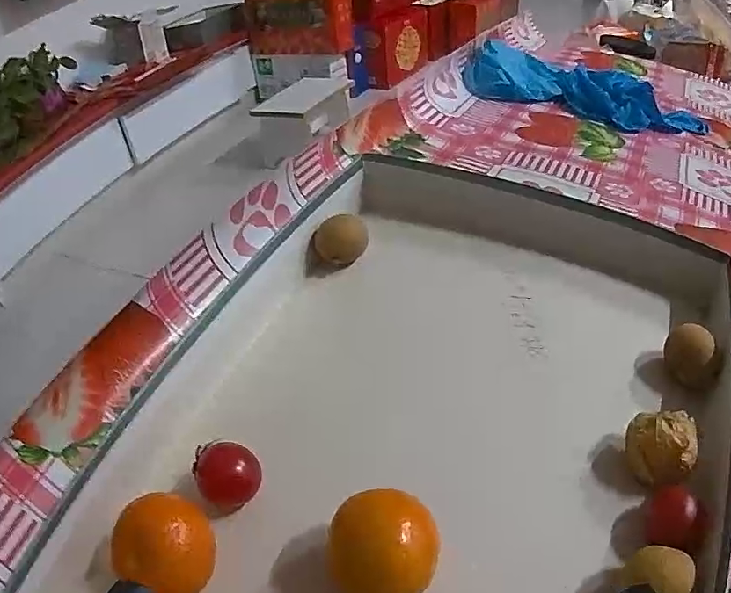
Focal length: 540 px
[request] Distance of the crumpled blue bag near <577, 84> from the lens?
Options: 314 mm | 460 mm
[reply] 460 mm
[request] how far away is the husked physalis near <662, 446> from the crumpled blue bag near <577, 84>
Options: 571 mm | 400 mm
[reply] 400 mm
[request] Estimate the camera's range to the husked physalis near <662, 446>.
Options: 321 mm | 88 mm | 46 mm | 168 mm
[reply] 168 mm
[request] So how far away from us is pixel <452, 300> in this picture?
Options: 47 mm | 83 mm | 147 mm | 259 mm
[reply] 259 mm
[request] Find the distance between pixel <627, 438> and the camera.
Options: 353 mm | 182 mm | 683 mm | 94 mm
[reply] 182 mm
[request] What's the camera depth reading for pixel <406, 488>?
Options: 307 mm | 187 mm | 504 mm | 828 mm
[reply] 187 mm
[request] camera distance: the shallow white tray near <551, 198> less than pixel <27, 315>?
Options: Yes | No
[reply] Yes
